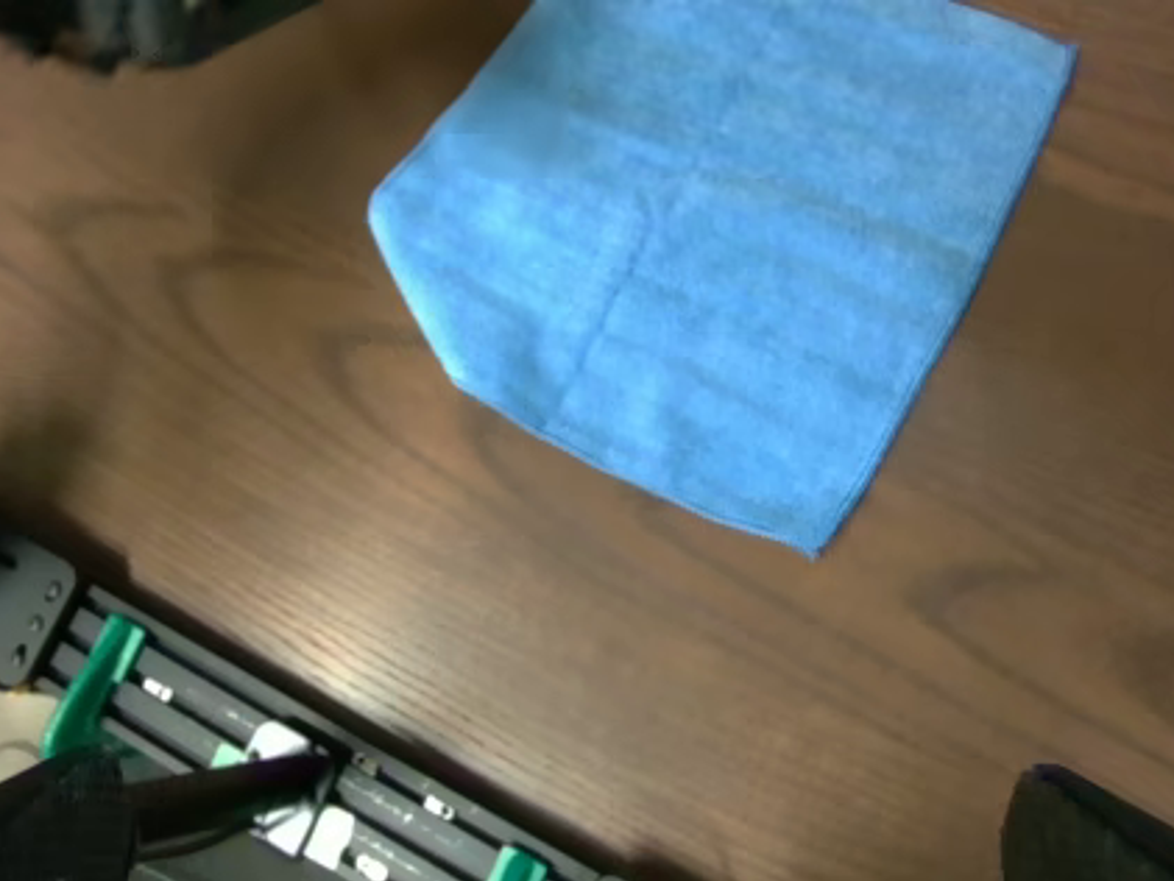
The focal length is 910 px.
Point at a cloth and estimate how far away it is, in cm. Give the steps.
Pixel: (690, 213)
Edges: (473, 87), (956, 316)
Apparent size = sqrt((956 - 473)^2 + (316 - 87)^2) = 535 px
True size ≈ 28.8 cm
Depth = focal length * true size / apparent size = 910 * 28.8 / 535 = 49.0 cm
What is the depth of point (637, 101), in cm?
48.6
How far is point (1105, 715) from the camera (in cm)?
39.1
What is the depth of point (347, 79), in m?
0.526
